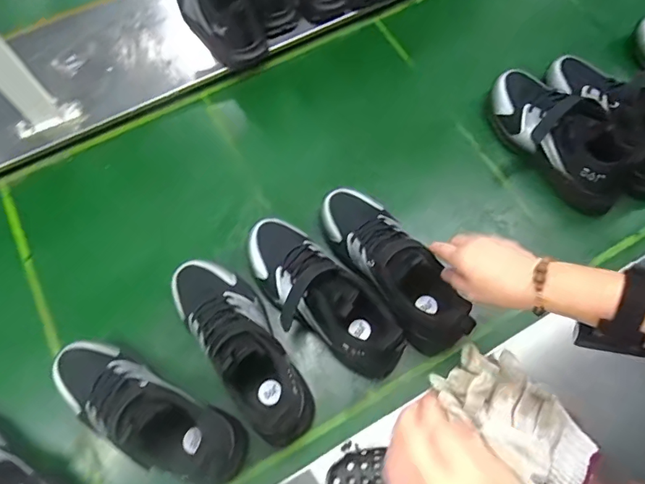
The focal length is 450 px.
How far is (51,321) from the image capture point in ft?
1.93

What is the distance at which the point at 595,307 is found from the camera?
0.38 meters

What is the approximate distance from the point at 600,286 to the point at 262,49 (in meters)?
0.57

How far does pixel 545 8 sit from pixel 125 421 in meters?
0.92

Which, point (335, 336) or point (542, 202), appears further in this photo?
point (542, 202)

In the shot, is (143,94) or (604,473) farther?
(143,94)

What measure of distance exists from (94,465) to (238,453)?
17.3cm

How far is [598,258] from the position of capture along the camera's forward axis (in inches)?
24.12

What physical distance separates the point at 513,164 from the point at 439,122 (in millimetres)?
128

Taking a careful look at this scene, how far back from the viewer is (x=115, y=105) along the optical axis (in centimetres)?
73.6

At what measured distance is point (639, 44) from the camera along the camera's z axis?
0.70 metres

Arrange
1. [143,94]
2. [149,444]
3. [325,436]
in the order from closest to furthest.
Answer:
[149,444], [325,436], [143,94]

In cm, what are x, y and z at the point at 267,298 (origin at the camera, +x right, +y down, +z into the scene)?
(-7.2, 7.5, 59.2)

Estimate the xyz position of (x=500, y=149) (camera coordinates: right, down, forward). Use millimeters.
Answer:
(269, -140, 679)

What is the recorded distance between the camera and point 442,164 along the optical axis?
0.68m

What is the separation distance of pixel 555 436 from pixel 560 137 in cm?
37.2

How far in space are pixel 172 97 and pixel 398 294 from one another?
48.7cm

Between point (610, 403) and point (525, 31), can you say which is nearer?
point (610, 403)

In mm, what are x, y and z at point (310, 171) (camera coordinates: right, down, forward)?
(-20, -120, 761)

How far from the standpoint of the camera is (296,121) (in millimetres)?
739

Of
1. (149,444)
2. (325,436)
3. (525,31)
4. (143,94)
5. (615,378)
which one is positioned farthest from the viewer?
(525,31)

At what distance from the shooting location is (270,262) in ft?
1.87

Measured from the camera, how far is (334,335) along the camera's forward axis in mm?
512
